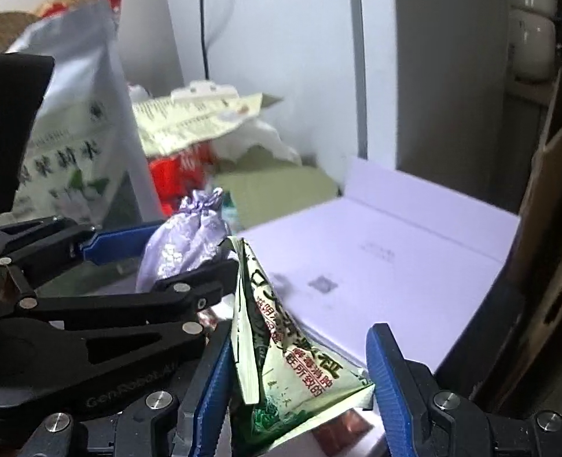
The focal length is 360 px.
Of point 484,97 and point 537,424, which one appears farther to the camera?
point 484,97

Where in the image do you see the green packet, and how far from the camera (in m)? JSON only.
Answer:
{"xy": [288, 375], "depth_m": 0.098}

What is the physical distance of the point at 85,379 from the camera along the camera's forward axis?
7.9 centimetres

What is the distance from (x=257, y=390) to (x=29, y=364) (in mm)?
67

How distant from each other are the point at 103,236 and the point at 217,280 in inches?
2.64

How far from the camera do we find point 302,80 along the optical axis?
43.8 cm

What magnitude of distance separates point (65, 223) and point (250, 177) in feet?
0.890

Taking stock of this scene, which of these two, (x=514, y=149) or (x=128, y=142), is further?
(x=514, y=149)

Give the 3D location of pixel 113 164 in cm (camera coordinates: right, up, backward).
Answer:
(-13.1, 5.0, -25.5)

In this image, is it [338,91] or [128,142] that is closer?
[128,142]

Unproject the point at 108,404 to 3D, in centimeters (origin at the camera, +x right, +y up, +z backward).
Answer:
(-5.0, -5.0, -8.5)

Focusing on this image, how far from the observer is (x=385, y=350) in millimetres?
98

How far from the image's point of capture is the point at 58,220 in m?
0.172

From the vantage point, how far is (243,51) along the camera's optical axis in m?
0.492

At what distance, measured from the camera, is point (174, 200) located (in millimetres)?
355

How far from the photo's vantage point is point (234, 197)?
39.4cm

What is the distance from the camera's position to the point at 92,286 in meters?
0.288

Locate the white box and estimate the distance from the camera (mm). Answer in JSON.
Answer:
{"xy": [386, 259], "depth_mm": 318}

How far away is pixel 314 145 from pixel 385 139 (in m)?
0.124
